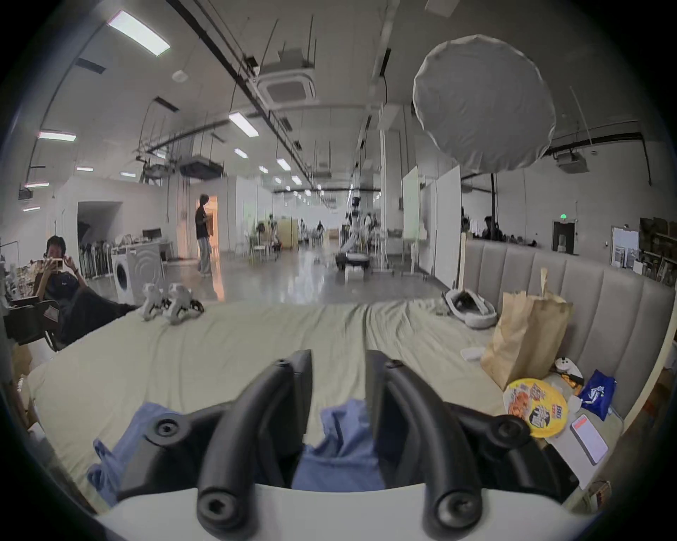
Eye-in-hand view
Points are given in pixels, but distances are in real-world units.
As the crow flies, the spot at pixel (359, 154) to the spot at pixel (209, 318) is 24.4 feet.
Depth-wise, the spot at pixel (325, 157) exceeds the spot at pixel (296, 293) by 12.8 feet.
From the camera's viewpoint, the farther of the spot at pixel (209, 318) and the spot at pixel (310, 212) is the spot at pixel (310, 212).
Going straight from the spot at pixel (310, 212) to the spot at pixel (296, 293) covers 15.8 feet.
